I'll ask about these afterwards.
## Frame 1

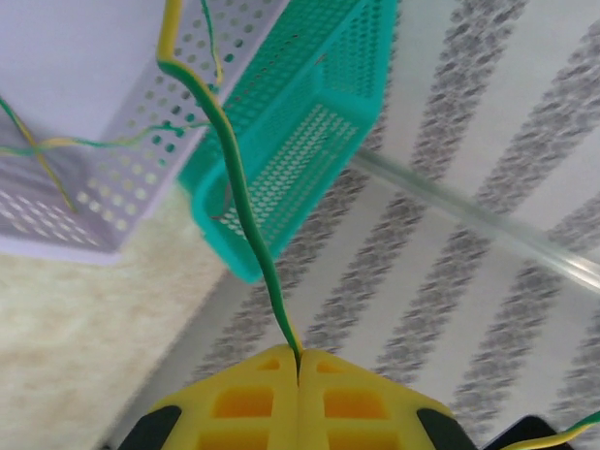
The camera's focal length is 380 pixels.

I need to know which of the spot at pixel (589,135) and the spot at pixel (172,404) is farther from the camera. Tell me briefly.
The spot at pixel (589,135) is deeper.
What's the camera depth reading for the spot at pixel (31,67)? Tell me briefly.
It's roughly 25.1 centimeters from the lens.
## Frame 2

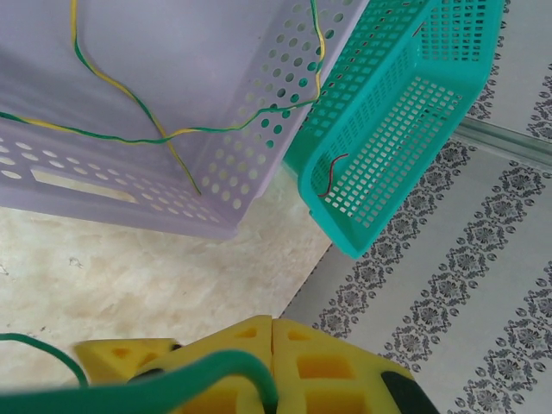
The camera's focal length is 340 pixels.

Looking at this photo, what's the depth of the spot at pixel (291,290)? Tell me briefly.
Close to 63.5 centimeters.
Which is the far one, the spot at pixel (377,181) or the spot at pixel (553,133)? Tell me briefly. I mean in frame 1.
Probably the spot at pixel (377,181).
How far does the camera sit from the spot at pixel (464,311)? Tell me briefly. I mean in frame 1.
Close to 68.6 centimeters.
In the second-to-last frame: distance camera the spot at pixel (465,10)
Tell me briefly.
Roughly 43.0 centimeters.
